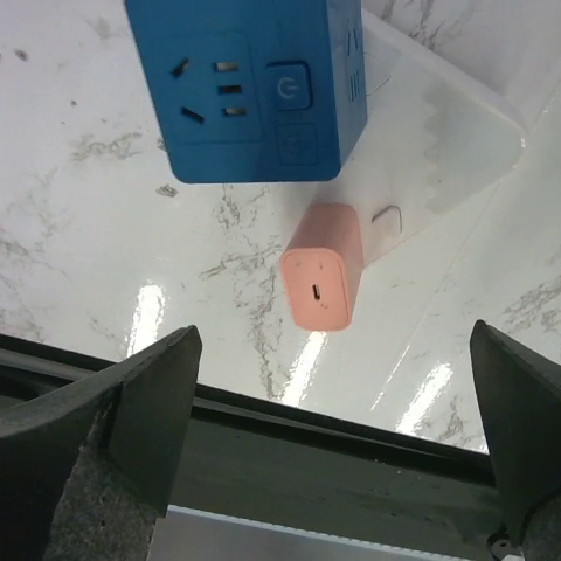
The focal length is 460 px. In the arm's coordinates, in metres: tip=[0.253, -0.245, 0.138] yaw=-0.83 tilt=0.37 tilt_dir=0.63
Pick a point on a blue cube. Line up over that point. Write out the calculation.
Blue cube: at (253, 88)
Going straight down, the gripper lands at: (331, 277)
Error right in the image ≈ -0.022 m
Error up in the image ≈ 0.073 m
Image right, in the arm's axes = (cos(yaw), sin(yaw)) = (cos(-0.83), sin(-0.83)) = (0.675, -0.738)
Image up, in the arm's axes = (-sin(yaw), cos(yaw)) = (0.738, 0.675)
Move = error right × image right + error up × image up = -0.022 × (0.675, -0.738) + 0.073 × (0.738, 0.675) = (0.039, 0.066) m
Goal = tip + move = (0.253, -0.245) + (0.039, 0.066) = (0.292, -0.179) m
Length of the move = √(0.039² + 0.066²) = 0.077 m
Already lined up (within 0.02 m)? 0.077 ≥ 0.02, so no
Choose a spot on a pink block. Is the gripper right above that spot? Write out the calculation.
Pink block: at (323, 284)
Going straight down, the gripper lands at: (331, 277)
Error right in the image ≈ -0.003 m
Error up in the image ≈ -0.005 m
Image right, in the arm's axes = (cos(yaw), sin(yaw)) = (cos(-0.83), sin(-0.83)) = (0.675, -0.738)
Image up, in the arm's axes = (-sin(yaw), cos(yaw)) = (0.738, 0.675)
Move = error right × image right + error up × image up = -0.003 × (0.675, -0.738) + (-0.005) × (0.738, 0.675) = (-0.006, -0.001) m
Goal = tip + move = (0.253, -0.245) + (-0.006, -0.001) = (0.247, -0.246) m
Length of the move = √((-0.006)² + (-0.001)²) = 0.006 m
Lined up (within 0.02 m)? 0.006 < 0.02, so yes
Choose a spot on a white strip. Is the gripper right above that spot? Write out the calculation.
White strip: at (450, 117)
Going straight down, the gripper lands at: (331, 277)
Error right in the image ≈ 0.050 m
Error up in the image ≈ 0.056 m
Image right, in the arm's axes = (cos(yaw), sin(yaw)) = (cos(-0.83), sin(-0.83)) = (0.675, -0.738)
Image up, in the arm's axes = (-sin(yaw), cos(yaw)) = (0.738, 0.675)
Move = error right × image right + error up × image up = 0.050 × (0.675, -0.738) + 0.056 × (0.738, 0.675) = (0.075, 0.001) m
Goal = tip + move = (0.253, -0.245) + (0.075, 0.001) = (0.328, -0.244) m
Length of the move = √(0.075² + 0.001²) = 0.075 m
Lined up (within 0.02 m)? 0.075 ≥ 0.02, so no
